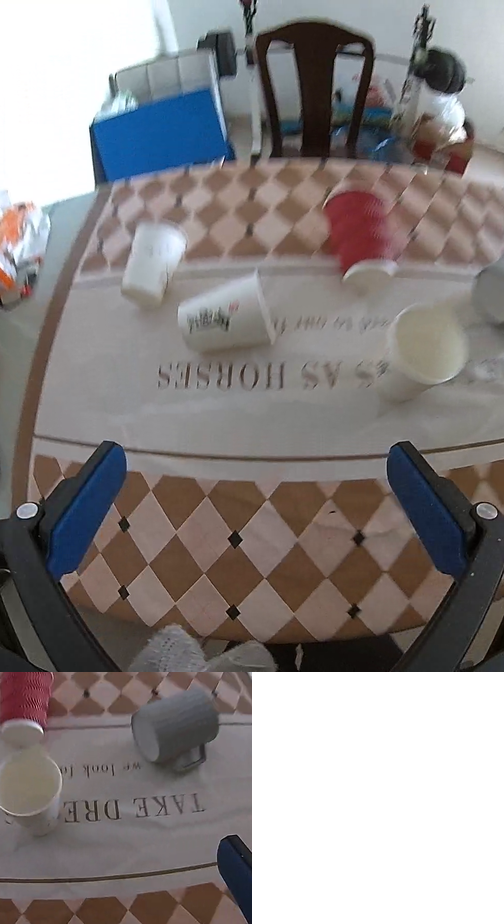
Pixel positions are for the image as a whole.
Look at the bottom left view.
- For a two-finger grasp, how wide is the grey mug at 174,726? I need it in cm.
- 12.8 centimetres
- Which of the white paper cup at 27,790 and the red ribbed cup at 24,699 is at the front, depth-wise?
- the white paper cup
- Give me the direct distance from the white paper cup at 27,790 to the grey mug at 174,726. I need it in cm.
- 19.7 centimetres
